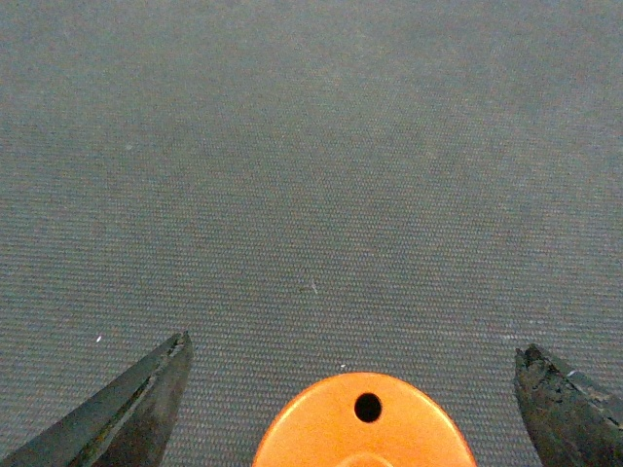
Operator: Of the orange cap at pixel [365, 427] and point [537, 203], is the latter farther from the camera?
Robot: Yes
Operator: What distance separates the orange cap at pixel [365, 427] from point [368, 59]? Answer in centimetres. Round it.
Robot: 23 centimeters
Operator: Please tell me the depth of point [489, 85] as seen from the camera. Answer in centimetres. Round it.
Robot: 23 centimeters
